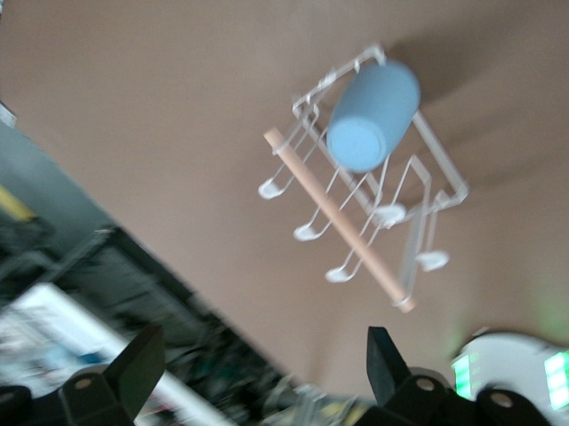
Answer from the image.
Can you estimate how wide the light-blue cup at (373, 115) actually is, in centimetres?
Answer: Roughly 6.6 cm.
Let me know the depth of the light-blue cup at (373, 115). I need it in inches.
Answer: Roughly 11.1 in.
